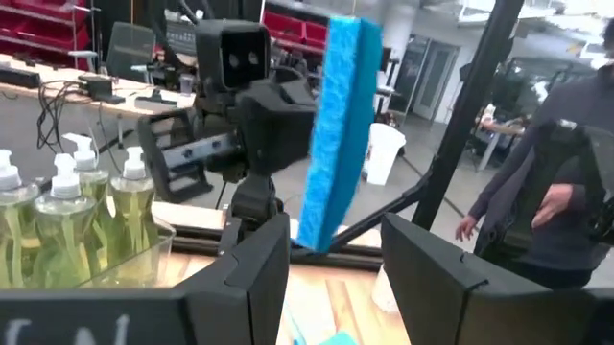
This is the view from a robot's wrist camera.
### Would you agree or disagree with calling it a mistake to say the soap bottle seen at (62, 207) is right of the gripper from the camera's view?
agree

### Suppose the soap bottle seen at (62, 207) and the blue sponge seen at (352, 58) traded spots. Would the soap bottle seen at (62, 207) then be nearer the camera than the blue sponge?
yes

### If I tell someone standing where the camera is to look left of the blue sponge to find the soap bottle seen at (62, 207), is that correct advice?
yes

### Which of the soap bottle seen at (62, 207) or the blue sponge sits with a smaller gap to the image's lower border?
the soap bottle

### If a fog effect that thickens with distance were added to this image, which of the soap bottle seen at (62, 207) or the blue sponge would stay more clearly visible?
the blue sponge

